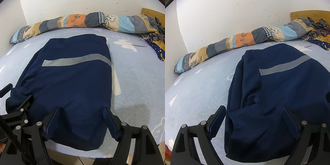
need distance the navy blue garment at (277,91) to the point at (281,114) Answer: 5.1 centimeters
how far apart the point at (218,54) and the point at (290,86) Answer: 75.0 centimeters
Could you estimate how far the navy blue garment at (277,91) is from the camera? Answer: 14.1 centimeters
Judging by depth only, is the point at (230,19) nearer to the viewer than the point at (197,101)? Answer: no
